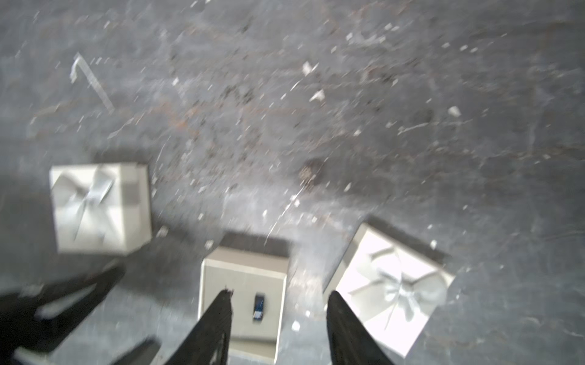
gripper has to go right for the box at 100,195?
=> nope
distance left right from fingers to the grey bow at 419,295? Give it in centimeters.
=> right 10.7 cm
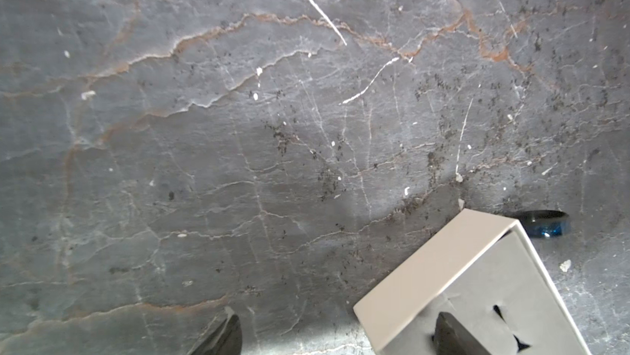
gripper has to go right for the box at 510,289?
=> yep
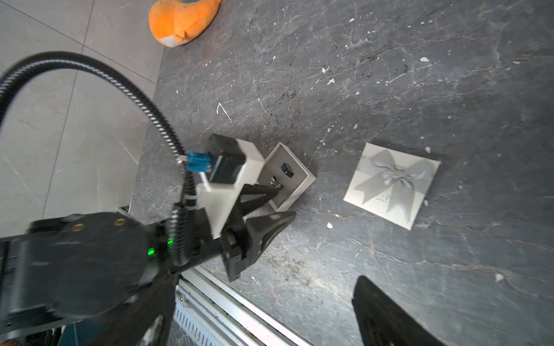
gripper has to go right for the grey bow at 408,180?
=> yep
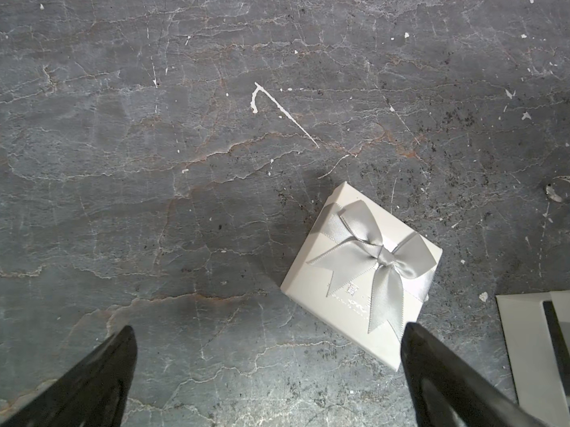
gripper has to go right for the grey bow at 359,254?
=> yep
